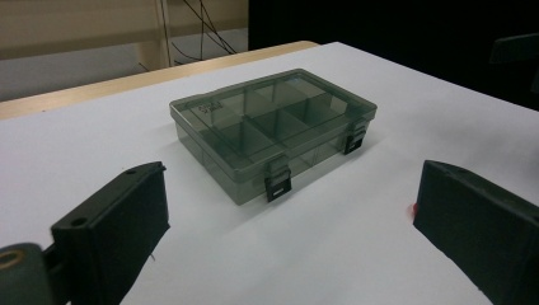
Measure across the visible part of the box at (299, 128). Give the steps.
True size ~ 21.0 cm
Endpoints: (194, 157), (376, 108)
Apparent size = sqrt((376 - 194)**2 + (157 - 108)**2) = 188 px
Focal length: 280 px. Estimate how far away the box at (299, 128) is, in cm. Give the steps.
Distance = focal length * true size / apparent size = 280 * 21.0 / 188 = 31.3 cm
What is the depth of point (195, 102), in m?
0.31
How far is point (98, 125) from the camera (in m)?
0.33
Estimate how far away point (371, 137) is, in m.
0.36
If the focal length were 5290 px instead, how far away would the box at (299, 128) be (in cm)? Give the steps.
Distance = focal length * true size / apparent size = 5290 * 21.0 / 188 = 590.9 cm
